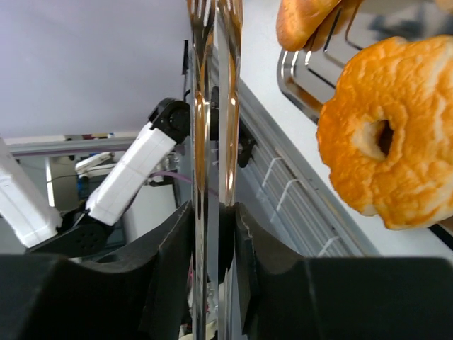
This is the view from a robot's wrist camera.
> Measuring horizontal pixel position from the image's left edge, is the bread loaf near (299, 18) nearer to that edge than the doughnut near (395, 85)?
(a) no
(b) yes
(b) yes
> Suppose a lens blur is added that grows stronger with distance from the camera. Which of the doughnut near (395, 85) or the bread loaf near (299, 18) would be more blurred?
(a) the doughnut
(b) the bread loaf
(b) the bread loaf
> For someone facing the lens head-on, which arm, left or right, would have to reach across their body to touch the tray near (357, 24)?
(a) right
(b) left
(a) right
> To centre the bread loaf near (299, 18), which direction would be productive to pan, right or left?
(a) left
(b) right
(b) right
